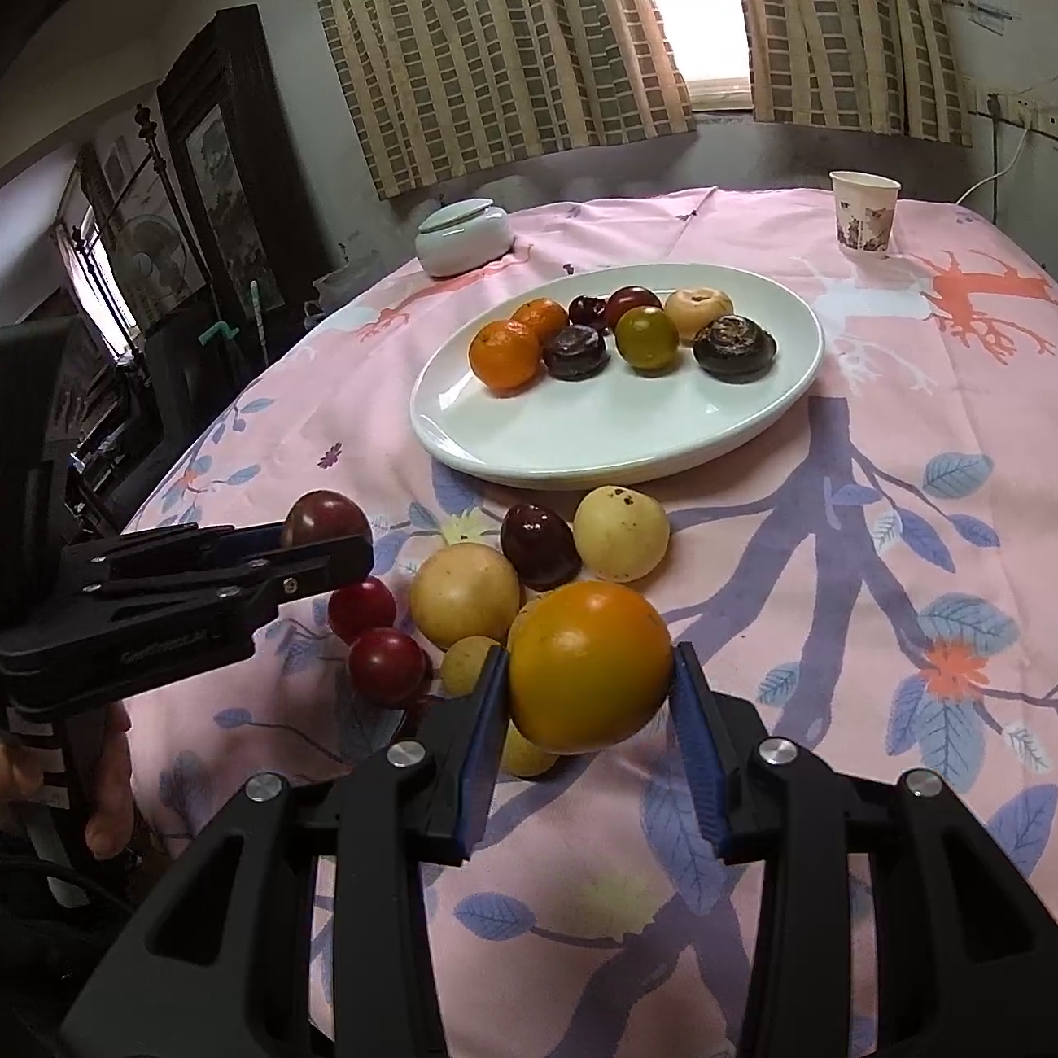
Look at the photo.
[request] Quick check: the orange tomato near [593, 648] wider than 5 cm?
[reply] no
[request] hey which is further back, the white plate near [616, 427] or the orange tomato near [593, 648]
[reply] the white plate
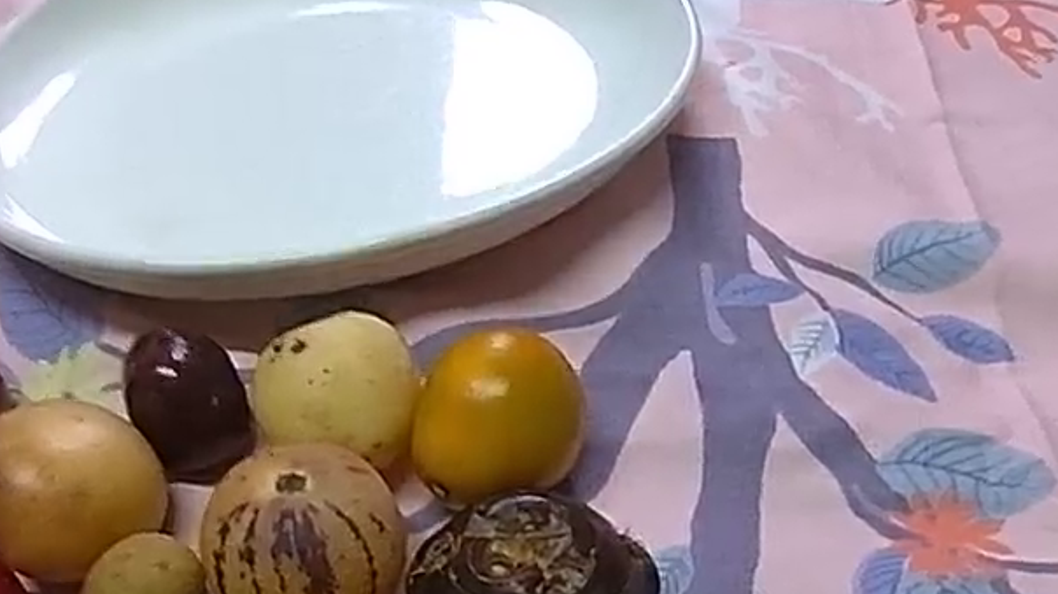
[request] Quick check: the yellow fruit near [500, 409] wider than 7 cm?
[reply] no
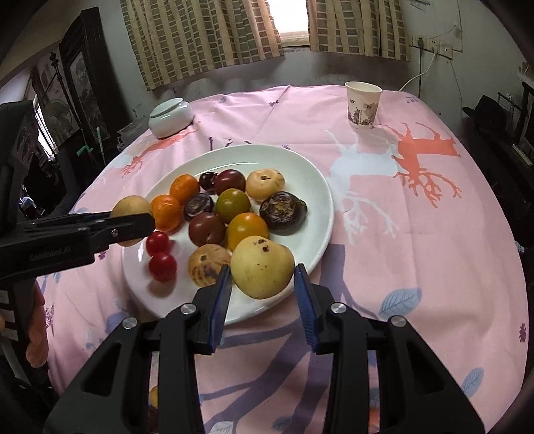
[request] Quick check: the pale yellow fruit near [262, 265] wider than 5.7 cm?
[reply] no
